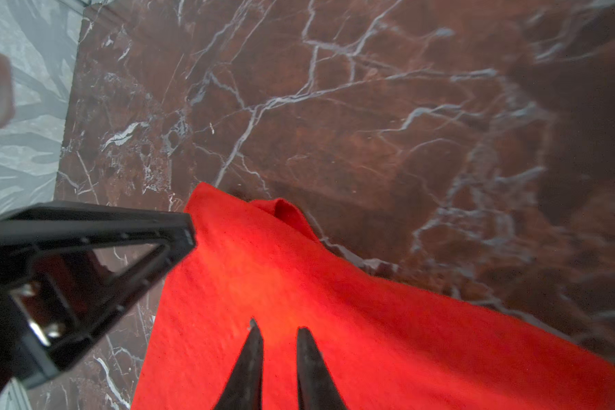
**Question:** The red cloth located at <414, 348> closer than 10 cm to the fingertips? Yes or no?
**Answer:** yes

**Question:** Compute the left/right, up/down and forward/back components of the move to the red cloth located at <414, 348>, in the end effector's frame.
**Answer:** right 6.8 cm / down 2.1 cm / forward 0.9 cm

